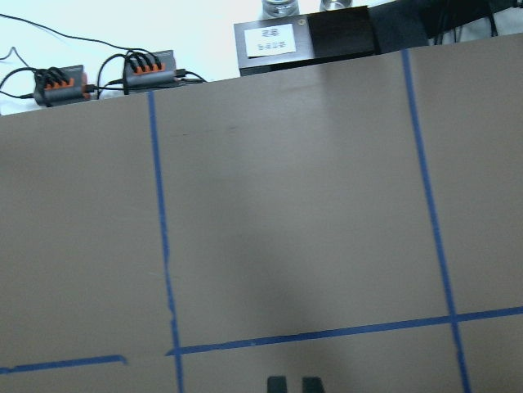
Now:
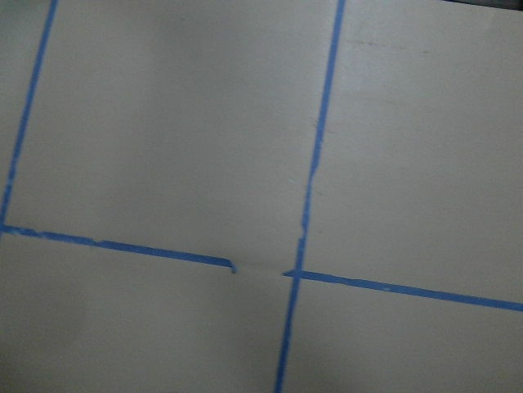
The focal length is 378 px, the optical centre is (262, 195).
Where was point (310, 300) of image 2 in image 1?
[193, 370]
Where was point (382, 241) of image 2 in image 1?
[238, 302]
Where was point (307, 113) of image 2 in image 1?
[149, 211]
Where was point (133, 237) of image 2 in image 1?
[37, 359]
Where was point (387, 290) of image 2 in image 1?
[253, 342]
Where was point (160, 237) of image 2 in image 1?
[59, 354]
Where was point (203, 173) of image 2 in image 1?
[79, 289]
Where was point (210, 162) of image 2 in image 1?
[81, 278]
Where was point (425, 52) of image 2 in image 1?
[233, 128]
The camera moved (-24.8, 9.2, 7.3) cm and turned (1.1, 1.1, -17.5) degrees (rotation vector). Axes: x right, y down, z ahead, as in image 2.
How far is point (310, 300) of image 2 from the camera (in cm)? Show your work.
Match in image 1: (193, 370)
Lens distortion: small
With the camera's turn undone = (193, 370) rotated by (-1.1, -1.1, 17.5) degrees = (134, 349)
Disparity in x = 134 - 310 = -176 px
Pixels from centre = 134 - 262 = -128 px
Depth = (focal length · move right - pixels from centre · move ahead) / disparity = (378 · (-24.8) - (-128) · 7.3) / (-176) = (-9374.4 - (-934.4)) / (-176) = -8440 / (-176) = 48.0 cm
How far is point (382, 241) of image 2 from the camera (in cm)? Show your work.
Match in image 1: (238, 302)
Lens distortion: small
With the camera's turn undone = (238, 302) rotated by (-1.1, -1.1, 17.5) degrees = (198, 297)
Disparity in x = 198 - 382 = -184 px
Pixels from centre = 198 - 262 = -64 px
Depth = (focal length · move right - pixels from centre · move ahead) / disparity = (378 · (-24.8) - (-64) · 7.3) / (-184) = (-9374.4 - (-467.2)) / (-184) = -8907.2 / (-184) = 48.4 cm
